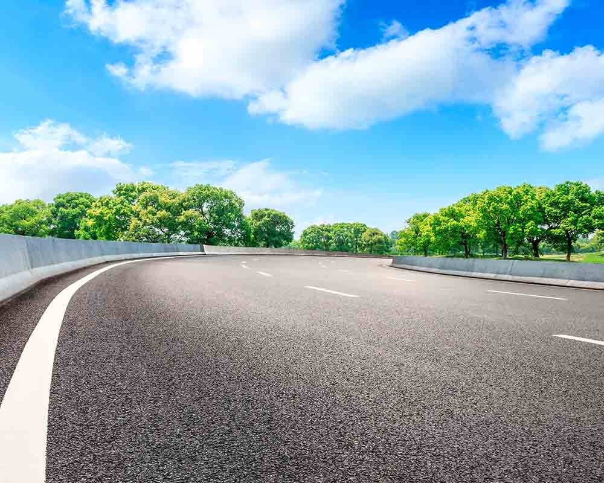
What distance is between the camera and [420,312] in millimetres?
7004

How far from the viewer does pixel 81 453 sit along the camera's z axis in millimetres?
2162

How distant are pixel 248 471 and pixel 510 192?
73222 mm

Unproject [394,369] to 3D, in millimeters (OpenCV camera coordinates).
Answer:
(763, 1058, 3748)

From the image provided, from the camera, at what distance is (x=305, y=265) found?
24.6 m

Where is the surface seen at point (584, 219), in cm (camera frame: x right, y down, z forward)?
(3827, -298, 6119)

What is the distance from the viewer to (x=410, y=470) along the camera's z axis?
2053 millimetres

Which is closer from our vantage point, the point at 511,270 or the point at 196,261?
the point at 511,270

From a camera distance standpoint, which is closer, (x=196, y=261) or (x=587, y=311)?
(x=587, y=311)

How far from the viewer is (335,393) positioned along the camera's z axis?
3109 millimetres

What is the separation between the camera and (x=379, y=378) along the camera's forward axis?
3480 mm

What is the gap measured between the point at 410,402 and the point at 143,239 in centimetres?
8027

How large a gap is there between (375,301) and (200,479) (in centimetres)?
647

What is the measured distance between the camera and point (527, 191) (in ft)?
230

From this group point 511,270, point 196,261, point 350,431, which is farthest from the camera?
point 196,261

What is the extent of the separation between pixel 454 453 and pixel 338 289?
318 inches

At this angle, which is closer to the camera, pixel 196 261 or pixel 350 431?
pixel 350 431

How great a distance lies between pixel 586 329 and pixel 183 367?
17.0ft

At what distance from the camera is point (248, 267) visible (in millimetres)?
19172

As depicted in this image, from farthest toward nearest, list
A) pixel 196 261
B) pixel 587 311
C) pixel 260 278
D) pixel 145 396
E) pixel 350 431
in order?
pixel 196 261 > pixel 260 278 > pixel 587 311 > pixel 145 396 > pixel 350 431

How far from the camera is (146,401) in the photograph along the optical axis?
9.42 feet

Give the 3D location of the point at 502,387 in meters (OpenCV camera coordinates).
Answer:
(1.47, 1.07, 3.30)

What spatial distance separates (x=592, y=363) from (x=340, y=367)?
232 centimetres
